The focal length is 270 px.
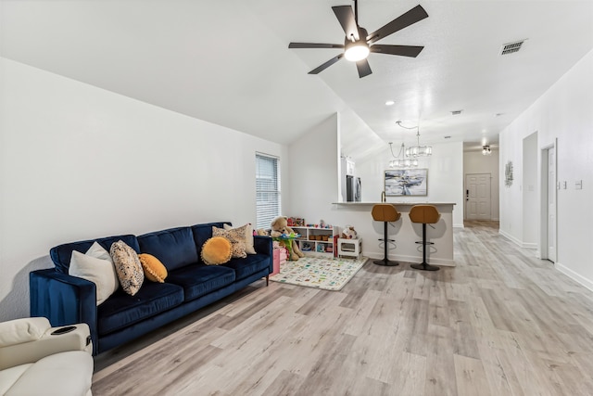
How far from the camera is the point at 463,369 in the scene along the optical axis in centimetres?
194

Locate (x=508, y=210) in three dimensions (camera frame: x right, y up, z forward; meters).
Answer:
(5.57, -0.34, 7.05)

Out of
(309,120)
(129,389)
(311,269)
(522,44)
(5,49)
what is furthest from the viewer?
(309,120)

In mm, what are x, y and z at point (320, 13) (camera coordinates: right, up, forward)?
(229, 1790, 2602)

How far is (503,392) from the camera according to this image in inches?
66.9

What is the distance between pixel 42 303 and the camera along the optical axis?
6.61ft

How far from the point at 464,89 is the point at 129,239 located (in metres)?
5.34

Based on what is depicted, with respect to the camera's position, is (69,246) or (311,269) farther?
(311,269)

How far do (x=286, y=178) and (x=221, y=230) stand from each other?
2579mm

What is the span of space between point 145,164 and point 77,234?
1022mm

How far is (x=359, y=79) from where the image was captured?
4078 mm

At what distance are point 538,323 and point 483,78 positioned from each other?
3394mm

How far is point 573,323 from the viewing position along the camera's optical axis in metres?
2.56

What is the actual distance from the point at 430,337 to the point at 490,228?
807 cm

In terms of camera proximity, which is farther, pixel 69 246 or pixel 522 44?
pixel 522 44

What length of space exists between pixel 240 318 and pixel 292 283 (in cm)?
116

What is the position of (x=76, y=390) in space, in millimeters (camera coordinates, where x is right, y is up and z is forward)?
(-996, -872, 1213)

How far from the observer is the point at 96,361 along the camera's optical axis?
2104 mm

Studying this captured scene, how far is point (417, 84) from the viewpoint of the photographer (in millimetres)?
4285

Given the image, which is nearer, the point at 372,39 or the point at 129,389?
the point at 129,389

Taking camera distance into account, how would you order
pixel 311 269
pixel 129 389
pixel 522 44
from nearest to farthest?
pixel 129 389, pixel 522 44, pixel 311 269

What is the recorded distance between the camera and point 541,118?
4.84m

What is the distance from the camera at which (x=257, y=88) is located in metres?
3.84
